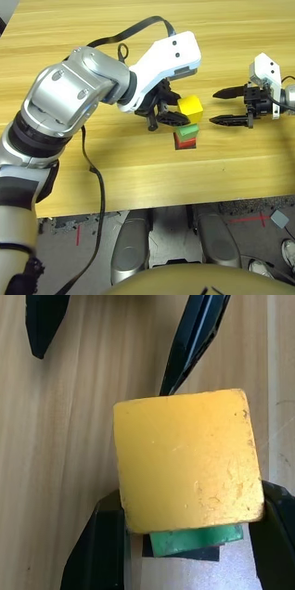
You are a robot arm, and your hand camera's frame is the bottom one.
### Let me know whether the yellow block near <187, 456> exceeds 9 centimeters in width.
a) Yes b) No
b)

